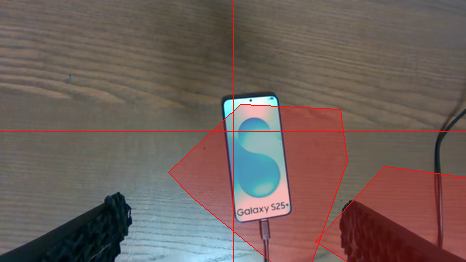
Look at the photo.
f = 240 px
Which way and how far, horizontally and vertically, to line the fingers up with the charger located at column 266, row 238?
4.0 centimetres right, 18.3 centimetres down

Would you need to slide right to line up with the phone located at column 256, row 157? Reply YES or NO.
YES

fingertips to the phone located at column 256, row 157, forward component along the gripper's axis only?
18.7 centimetres

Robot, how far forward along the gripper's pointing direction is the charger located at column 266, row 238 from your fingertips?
13.9 centimetres

